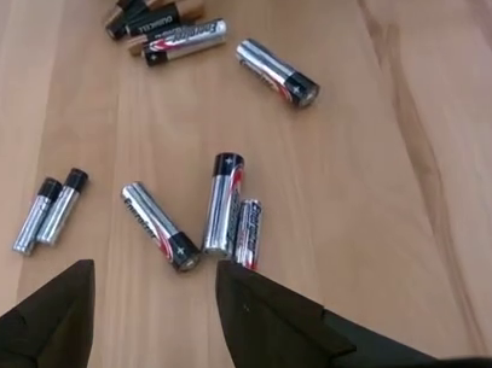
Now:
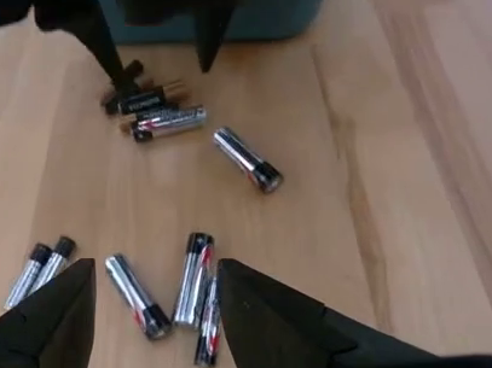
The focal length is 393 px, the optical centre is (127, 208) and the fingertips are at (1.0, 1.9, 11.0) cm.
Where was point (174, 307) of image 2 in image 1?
[204, 233]
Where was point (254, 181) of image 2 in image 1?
[286, 95]
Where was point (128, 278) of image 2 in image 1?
[150, 207]
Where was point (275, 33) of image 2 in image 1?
out of view
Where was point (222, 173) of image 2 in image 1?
[249, 89]
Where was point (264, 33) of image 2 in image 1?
out of view
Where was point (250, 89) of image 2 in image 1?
out of view
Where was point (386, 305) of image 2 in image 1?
[444, 219]
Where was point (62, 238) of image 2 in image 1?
[73, 170]
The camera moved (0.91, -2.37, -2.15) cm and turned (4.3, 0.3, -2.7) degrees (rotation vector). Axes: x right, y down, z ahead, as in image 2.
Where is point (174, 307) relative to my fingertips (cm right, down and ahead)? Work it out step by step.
In image 1: (204, 233)
Lens distortion: small
Corrected for the turn = (204, 233) rotated by (-4.3, -0.3, 2.7) degrees = (201, 266)
Parallax in y = 266 - 307 = -41 px
Pixels from centre = 266 - 208 = 58 px
Depth = (focal length × move down - pixels from centre × move ahead) / parallax = (393 × (-2.37) - 58 × (-2.15)) / (-41) = (-931.41 - (-124.7)) / (-41) = -806.71 / (-41) = 19.7 cm
Right of the camera = (x - centre x) × depth / focal length = (174 - 127) × 19.7 / 393 = 2.4 cm
Down from the camera = (y - centre y) × depth / focal length = (307 - 208) × 19.7 / 393 = 5.0 cm
From the fingertips = (right, down, depth) - fingertips = (2.4, 5.0, 19.7) - (1.0, 1.9, 11.0) = (1.4, 3.1, 8.7) cm
Would the fingertips close on that exact spot? no
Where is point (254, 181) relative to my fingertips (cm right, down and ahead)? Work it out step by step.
In image 1: (286, 95)
Lens distortion: small
Corrected for the turn = (286, 95) rotated by (-4.3, -0.3, 2.7) degrees = (285, 134)
Parallax in y = 134 - 181 = -47 px
Pixels from centre = 134 - 208 = -74 px
Depth = (focal length × move down - pixels from centre × move ahead) / parallax = (393 × (-2.37) - (-74) × (-2.15)) / (-47) = (-931.41 - 159.1) / (-47) = -1090.51 / (-47) = 23.2 cm
Right of the camera = (x - centre x) × depth / focal length = (254 - 127) × 23.2 / 393 = 7.5 cm
Down from the camera = (y - centre y) × depth / focal length = (181 - 208) × 23.2 / 393 = -1.6 cm
From the fingertips = (right, down, depth) - fingertips = (7.5, -1.6, 23.2) - (1.0, 1.9, 11.0) = (6.5, -3.5, 12.2) cm
Would the fingertips close on that exact spot? no
